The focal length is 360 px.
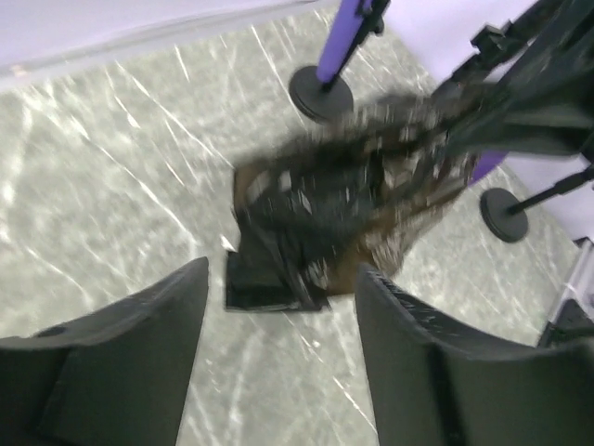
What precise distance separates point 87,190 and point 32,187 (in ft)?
0.168

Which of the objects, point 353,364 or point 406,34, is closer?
point 353,364

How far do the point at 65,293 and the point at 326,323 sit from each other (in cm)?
28.8

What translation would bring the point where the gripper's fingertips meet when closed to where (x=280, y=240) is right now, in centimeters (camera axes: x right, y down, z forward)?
(-0.2, -1.0, 4.5)

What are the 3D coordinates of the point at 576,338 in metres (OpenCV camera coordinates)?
(0.458, 0.185, 0.586)

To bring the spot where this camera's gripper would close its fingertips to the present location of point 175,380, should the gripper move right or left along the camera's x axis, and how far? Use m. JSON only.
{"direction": "left", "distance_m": 0.031}

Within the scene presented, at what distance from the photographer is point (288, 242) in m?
0.196

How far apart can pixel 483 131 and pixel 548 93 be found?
0.115 ft

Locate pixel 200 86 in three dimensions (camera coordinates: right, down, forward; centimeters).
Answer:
(-13.6, -19.9, 52.0)

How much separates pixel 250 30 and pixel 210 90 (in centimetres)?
16.4

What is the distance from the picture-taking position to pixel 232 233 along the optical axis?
45.0 centimetres

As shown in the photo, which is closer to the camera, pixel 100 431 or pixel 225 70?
pixel 100 431

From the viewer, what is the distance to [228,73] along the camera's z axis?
21.66 inches

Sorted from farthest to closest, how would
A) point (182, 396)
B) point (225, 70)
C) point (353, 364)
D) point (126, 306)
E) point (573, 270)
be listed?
point (573, 270)
point (225, 70)
point (353, 364)
point (182, 396)
point (126, 306)

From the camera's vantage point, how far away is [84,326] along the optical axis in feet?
0.262

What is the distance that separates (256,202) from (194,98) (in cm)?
38.0

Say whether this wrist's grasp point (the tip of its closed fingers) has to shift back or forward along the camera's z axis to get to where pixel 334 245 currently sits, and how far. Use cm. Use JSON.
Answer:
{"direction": "forward", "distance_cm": 5.1}

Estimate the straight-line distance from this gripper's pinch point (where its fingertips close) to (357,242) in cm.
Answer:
6.9

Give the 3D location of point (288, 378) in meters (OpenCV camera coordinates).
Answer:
(-0.009, 0.172, 0.408)

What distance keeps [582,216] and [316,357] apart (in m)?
0.679

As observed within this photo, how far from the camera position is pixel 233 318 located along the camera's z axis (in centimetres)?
41.1

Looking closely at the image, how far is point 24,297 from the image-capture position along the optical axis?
34.1 centimetres

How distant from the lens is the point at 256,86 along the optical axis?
1.842ft

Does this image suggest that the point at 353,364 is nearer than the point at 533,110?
No

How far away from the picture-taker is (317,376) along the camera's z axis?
42.2cm

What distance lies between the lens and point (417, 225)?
0.227m

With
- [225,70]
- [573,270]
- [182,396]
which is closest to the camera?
[182,396]
